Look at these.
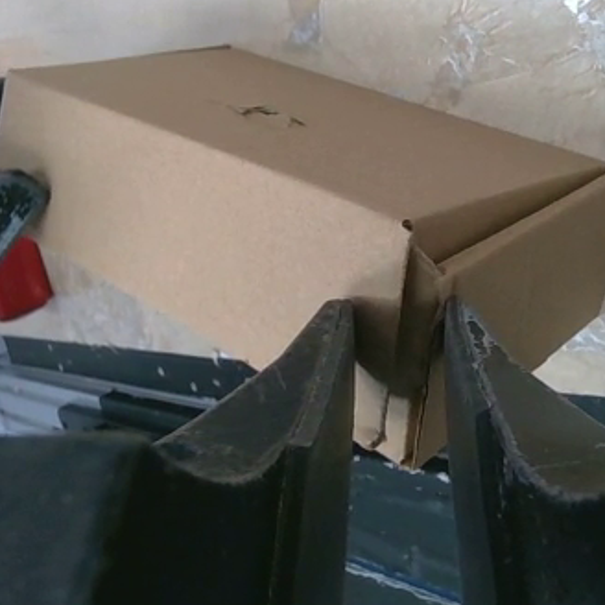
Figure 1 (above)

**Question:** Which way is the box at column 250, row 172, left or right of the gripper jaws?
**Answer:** left

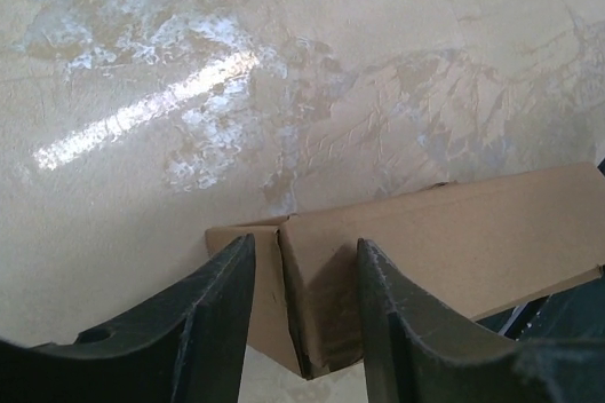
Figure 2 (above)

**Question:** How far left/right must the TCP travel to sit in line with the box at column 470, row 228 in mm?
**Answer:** 65 mm right

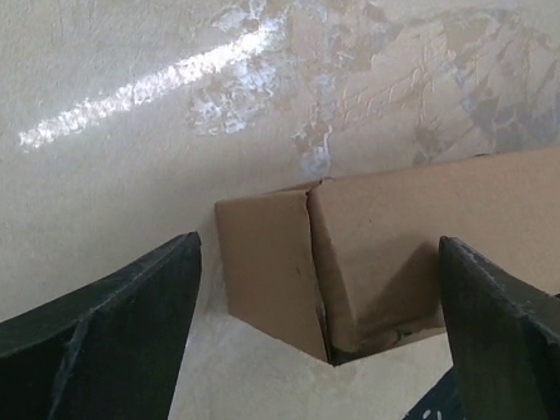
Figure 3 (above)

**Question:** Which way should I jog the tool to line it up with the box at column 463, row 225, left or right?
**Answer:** right

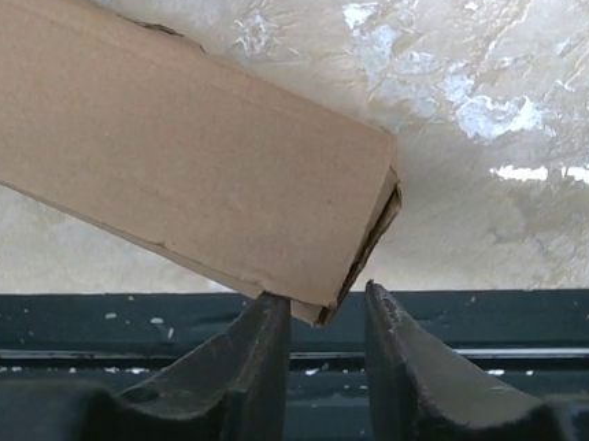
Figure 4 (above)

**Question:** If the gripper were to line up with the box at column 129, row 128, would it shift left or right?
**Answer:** left

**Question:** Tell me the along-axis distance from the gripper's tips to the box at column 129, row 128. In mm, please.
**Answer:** about 26 mm

